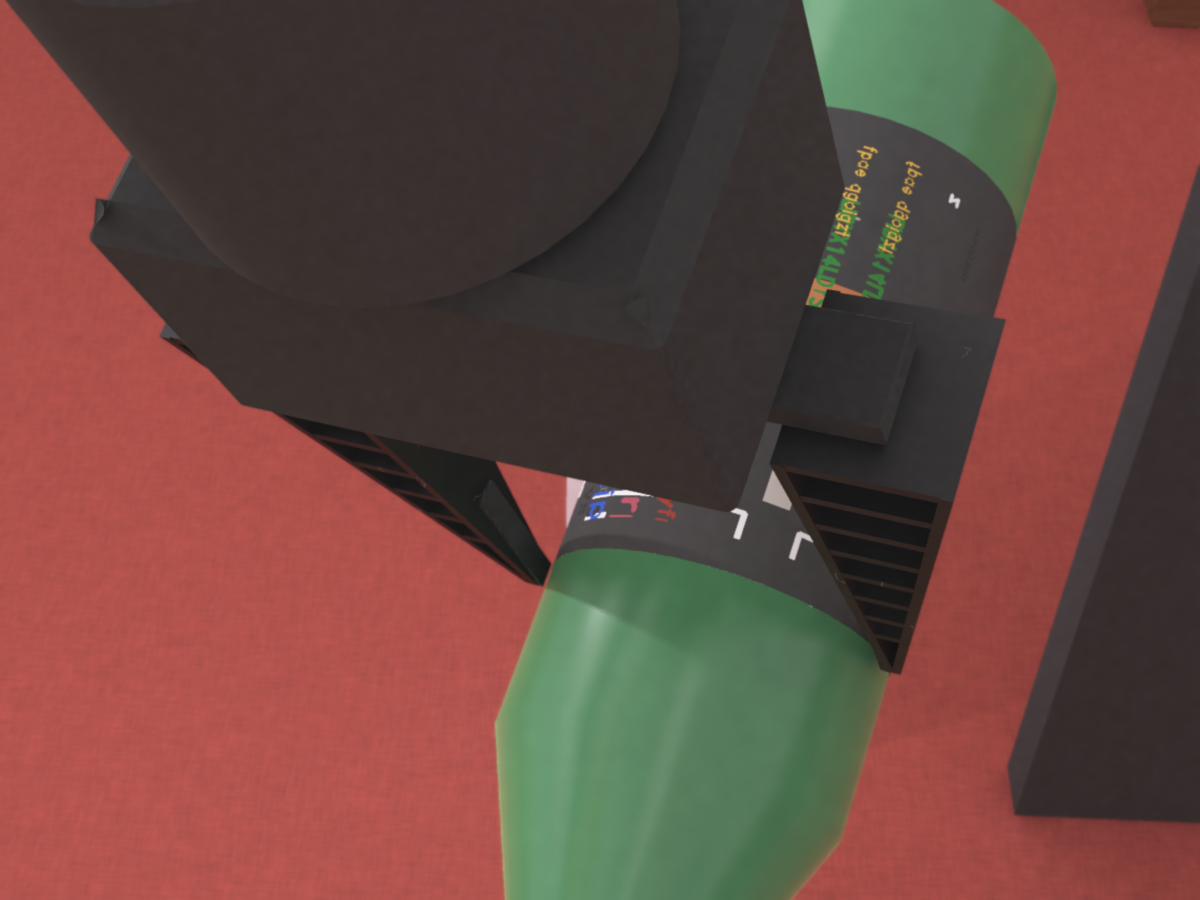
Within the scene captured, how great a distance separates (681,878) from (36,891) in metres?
1.11

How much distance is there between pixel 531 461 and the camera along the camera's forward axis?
24.7cm

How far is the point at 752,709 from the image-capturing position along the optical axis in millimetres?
343

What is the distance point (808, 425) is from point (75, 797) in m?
1.25

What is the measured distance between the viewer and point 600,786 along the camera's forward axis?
1.121ft

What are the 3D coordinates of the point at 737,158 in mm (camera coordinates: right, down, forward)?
(16, -34, 211)

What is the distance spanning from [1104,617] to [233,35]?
1133mm

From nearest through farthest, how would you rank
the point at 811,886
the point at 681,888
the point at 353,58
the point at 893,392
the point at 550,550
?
1. the point at 353,58
2. the point at 893,392
3. the point at 681,888
4. the point at 811,886
5. the point at 550,550

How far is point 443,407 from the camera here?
24.0 centimetres

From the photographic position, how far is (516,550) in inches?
14.71

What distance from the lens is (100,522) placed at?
1594 mm

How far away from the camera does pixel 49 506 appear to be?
1.61 m

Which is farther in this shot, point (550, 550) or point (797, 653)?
point (550, 550)

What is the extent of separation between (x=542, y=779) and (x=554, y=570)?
0.160 feet

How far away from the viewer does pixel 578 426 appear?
9.04 inches

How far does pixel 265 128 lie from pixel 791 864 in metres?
0.22

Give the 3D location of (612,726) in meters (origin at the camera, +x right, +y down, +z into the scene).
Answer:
(0.002, 0.053, 0.341)

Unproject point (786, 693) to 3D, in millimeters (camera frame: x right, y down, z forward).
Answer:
(36, 47, 346)

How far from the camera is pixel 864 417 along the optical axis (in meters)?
0.25

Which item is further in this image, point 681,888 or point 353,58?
point 681,888

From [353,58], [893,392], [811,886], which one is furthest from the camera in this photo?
[811,886]

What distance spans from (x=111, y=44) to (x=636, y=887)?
21.8 cm

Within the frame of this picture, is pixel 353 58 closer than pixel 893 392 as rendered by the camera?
Yes
